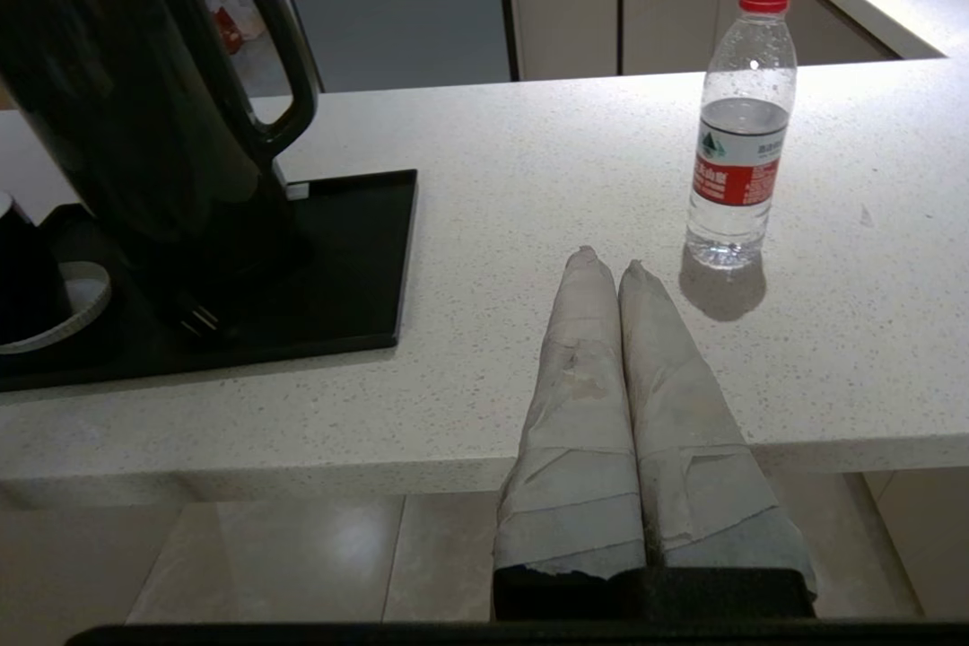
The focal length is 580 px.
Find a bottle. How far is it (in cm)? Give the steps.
Position in the image: (748, 86)
Opposite edges: (699, 124), (783, 139)
Size in the image = sqrt((783 - 699)**2 + (139 - 124)**2) = 85 px
Real size ~ 5.8 cm
Depth = focal length * real size / size in the image = 580 * 5.8 / 85 = 39.6 cm
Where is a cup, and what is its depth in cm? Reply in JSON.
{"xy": [30, 308], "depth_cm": 41.7}
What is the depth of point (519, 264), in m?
0.480
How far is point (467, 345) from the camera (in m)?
0.417
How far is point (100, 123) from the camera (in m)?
0.371
